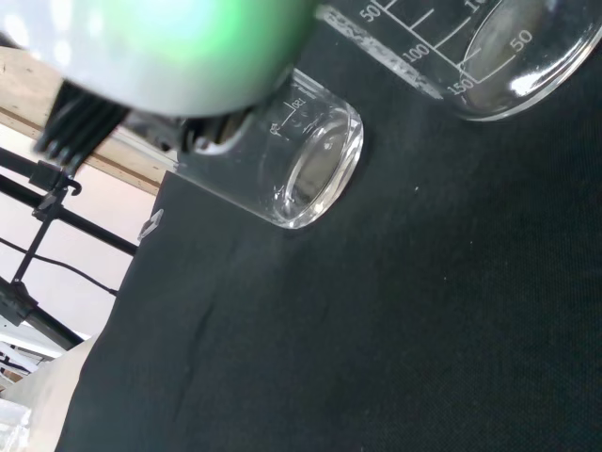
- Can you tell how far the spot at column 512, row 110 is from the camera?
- About 16.3 centimetres from the camera.
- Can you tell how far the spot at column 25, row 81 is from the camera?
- About 160.1 centimetres from the camera.
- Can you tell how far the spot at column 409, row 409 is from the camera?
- About 14.8 centimetres from the camera.
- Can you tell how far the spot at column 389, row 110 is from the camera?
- About 23.1 centimetres from the camera.
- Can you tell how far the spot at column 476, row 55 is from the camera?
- About 14.9 centimetres from the camera.
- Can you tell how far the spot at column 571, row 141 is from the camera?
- About 14.2 centimetres from the camera.
